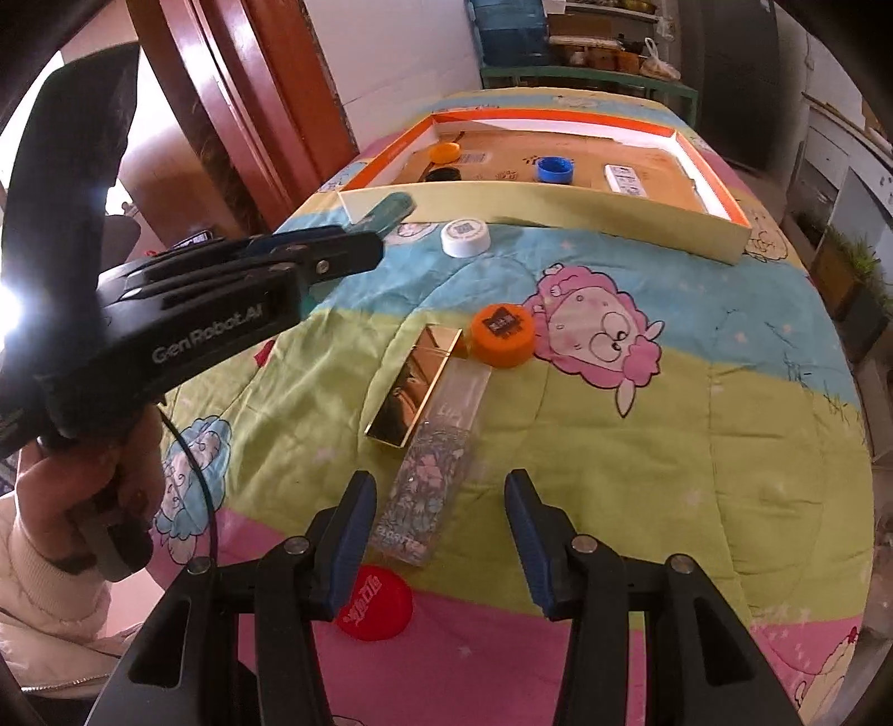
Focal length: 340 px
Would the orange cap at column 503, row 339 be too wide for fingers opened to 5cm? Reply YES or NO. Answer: NO
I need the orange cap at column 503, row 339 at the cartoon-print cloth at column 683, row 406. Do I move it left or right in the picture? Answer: Right
